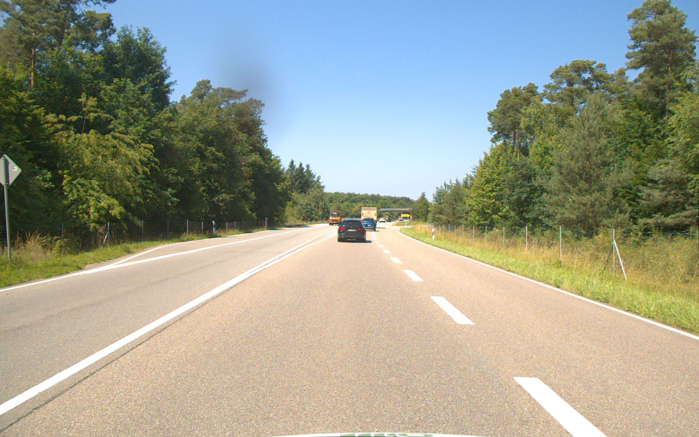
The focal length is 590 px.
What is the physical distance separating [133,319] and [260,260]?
37.6 feet

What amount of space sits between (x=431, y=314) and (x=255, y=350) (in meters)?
3.71

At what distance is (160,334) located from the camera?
24.8 feet

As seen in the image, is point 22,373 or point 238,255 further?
point 238,255

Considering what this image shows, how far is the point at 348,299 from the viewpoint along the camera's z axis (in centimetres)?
1101

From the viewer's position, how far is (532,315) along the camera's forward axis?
9.75 meters

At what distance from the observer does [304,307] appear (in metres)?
9.93

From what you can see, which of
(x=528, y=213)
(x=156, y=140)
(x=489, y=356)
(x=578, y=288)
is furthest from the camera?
(x=528, y=213)

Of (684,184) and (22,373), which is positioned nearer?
(22,373)

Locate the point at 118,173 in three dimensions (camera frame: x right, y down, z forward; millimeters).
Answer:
(-12360, -2089, 30693)

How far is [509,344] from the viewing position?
7336 millimetres

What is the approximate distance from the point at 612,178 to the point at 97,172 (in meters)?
28.8

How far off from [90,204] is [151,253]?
8.54m

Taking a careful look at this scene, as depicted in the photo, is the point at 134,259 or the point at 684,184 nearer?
the point at 134,259

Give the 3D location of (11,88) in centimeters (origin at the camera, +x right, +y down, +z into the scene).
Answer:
(-1689, -593, 2889)

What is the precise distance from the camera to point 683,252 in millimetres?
18097

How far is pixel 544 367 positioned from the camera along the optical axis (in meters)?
6.13

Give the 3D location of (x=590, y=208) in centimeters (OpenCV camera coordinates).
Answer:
(1354, -34, 3386)

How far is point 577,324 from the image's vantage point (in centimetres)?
892

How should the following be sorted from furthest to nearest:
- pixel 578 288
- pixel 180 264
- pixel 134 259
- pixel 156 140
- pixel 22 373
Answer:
pixel 156 140 > pixel 134 259 > pixel 180 264 > pixel 578 288 > pixel 22 373

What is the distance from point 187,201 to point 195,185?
15.7 ft

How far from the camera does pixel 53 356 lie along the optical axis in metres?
6.21

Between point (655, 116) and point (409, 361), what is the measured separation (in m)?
43.3
